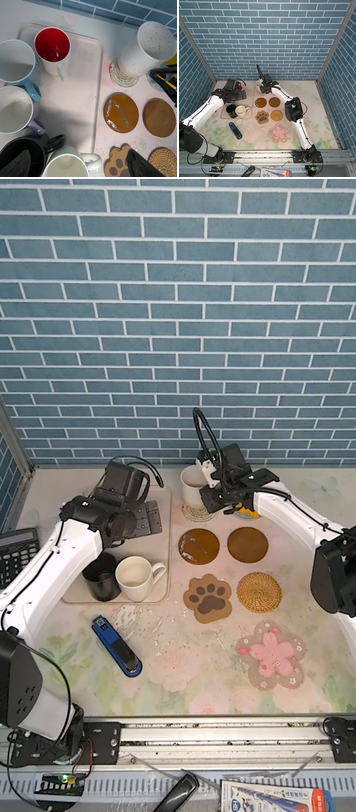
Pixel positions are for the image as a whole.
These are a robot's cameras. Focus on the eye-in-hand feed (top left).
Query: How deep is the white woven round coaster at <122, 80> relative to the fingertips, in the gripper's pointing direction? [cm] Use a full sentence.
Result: The remaining forward travel before the fingers are even with the white woven round coaster at <122, 80> is 24.8 centimetres.
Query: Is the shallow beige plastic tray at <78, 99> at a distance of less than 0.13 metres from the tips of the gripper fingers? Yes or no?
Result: no
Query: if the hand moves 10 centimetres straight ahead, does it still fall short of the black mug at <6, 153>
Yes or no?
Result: no
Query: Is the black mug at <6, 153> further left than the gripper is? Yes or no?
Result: yes
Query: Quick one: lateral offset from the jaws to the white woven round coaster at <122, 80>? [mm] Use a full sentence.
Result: Seen from the wrist camera, the white woven round coaster at <122, 80> is offset from the fingertips by 149 millimetres right.
